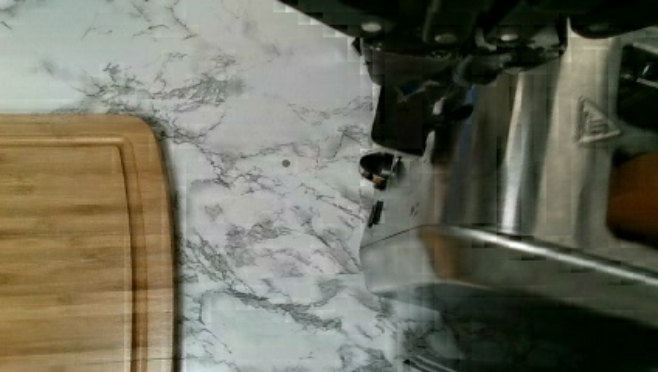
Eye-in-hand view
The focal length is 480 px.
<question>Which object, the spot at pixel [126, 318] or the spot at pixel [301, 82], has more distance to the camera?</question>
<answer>the spot at pixel [301, 82]</answer>
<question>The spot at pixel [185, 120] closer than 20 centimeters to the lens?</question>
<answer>no</answer>
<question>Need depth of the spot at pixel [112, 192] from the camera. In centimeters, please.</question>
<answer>about 32.8 centimeters</answer>
